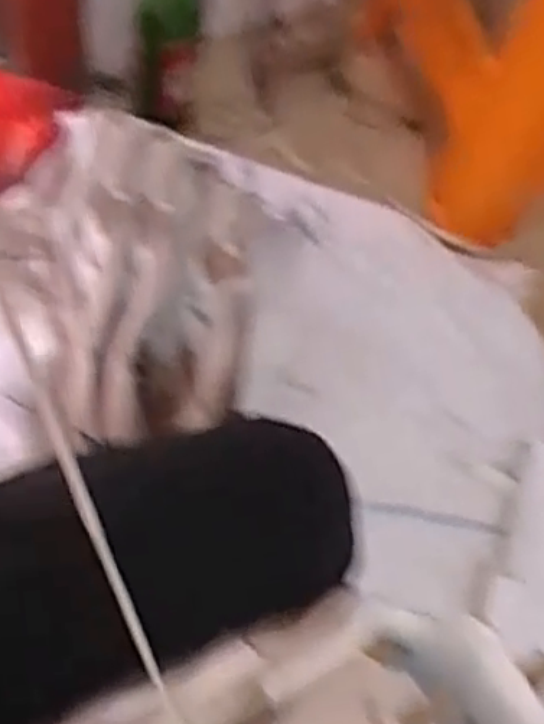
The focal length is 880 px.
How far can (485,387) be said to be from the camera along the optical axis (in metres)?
0.803

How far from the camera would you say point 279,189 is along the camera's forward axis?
2.578ft

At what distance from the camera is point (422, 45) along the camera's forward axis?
116.0 cm

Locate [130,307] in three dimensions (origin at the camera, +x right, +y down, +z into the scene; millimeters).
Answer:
(-106, -38, 656)

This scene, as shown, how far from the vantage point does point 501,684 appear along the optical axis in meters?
0.378

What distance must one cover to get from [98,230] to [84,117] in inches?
4.02

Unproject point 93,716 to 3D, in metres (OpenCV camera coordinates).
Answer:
(-0.076, 0.151, 0.353)

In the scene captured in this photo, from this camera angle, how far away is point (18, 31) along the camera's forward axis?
1.064m

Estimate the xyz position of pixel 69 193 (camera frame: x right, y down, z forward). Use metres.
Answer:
(-0.153, -0.124, 0.670)

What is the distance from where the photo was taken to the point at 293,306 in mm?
802

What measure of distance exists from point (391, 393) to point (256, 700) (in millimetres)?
508

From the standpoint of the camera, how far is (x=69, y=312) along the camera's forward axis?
66.7 centimetres

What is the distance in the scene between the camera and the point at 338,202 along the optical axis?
31.20 inches

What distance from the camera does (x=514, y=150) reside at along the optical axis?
0.987 m
